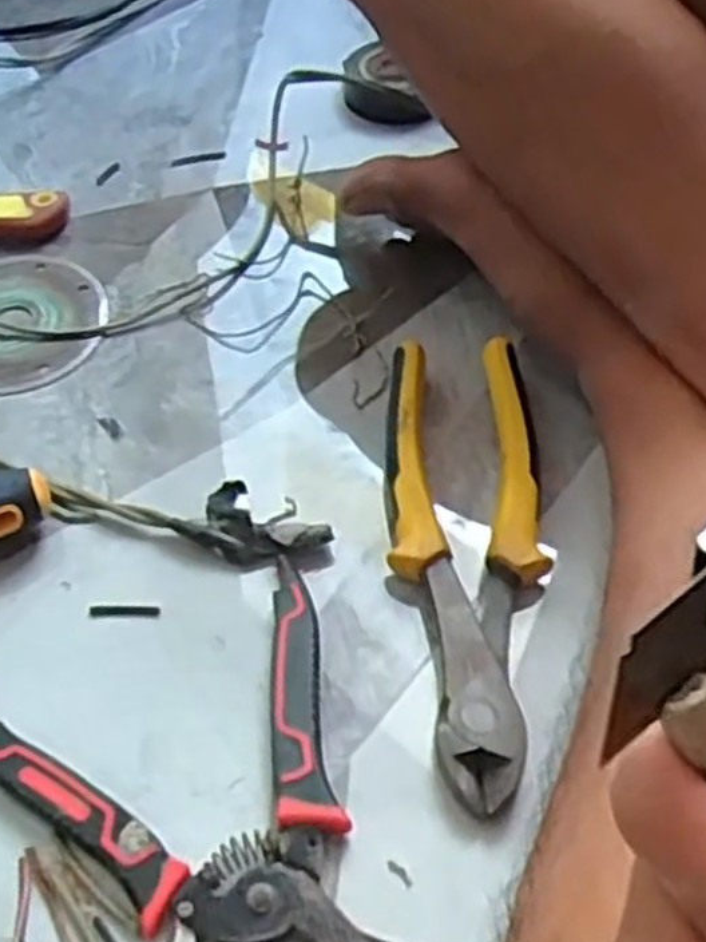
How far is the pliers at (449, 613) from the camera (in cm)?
40.2
